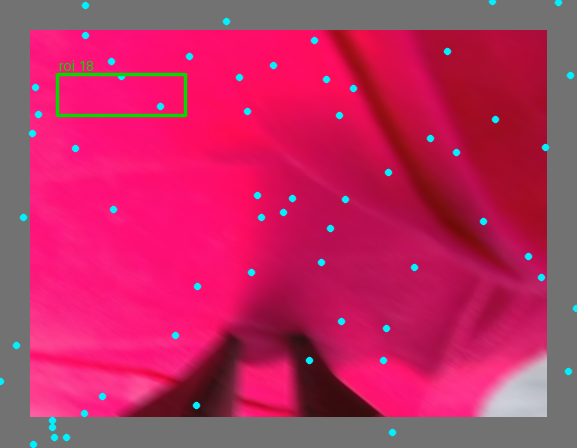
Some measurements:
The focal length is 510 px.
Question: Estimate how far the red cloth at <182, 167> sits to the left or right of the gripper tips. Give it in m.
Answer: left 0.016 m

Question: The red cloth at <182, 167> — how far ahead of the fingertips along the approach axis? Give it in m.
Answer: 0.007 m

